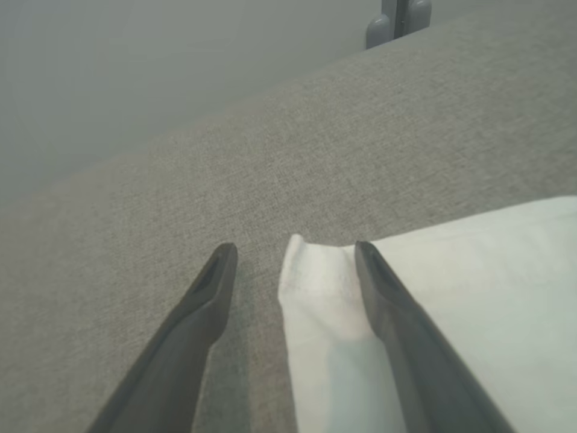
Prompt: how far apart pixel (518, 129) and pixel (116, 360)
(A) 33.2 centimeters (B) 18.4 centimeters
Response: (B) 18.4 centimeters

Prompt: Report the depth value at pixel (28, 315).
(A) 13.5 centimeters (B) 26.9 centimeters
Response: (A) 13.5 centimeters

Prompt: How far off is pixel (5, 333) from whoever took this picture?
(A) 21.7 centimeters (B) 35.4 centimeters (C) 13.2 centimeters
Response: (C) 13.2 centimeters

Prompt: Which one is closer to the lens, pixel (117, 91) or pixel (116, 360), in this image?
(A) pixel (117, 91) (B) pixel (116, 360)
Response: (B) pixel (116, 360)

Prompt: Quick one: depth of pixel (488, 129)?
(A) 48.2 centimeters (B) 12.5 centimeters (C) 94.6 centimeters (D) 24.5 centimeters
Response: (B) 12.5 centimeters

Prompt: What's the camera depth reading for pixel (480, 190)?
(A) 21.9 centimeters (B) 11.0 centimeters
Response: (B) 11.0 centimeters

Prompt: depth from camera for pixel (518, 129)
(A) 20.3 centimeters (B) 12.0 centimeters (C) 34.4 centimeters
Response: (B) 12.0 centimeters

